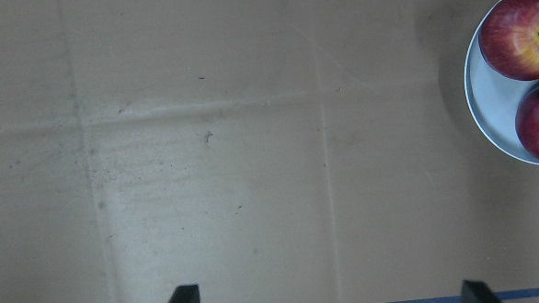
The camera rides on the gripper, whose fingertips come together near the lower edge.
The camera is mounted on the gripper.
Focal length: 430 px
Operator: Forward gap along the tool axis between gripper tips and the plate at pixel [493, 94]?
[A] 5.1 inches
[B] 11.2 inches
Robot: B
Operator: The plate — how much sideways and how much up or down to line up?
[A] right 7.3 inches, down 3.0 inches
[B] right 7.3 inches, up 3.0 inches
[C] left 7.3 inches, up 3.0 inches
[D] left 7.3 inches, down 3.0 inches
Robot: B
